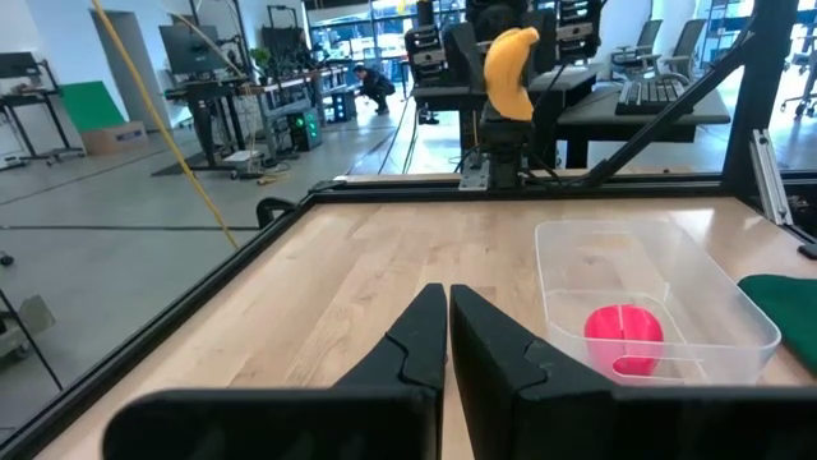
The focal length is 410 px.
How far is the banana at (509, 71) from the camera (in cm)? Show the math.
True span ~ 7.5 cm
Opposite edges: (506, 117), (512, 29)
Span in pixels = sqrt((512 - 506)**2 + (117 - 29)**2) = 88 px
Depth = focal length * true span / span in pixels = 410 * 7.5 / 88 = 34.9 cm
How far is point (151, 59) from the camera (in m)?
5.103
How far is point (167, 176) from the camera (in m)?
4.625
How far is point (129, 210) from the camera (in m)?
3.684
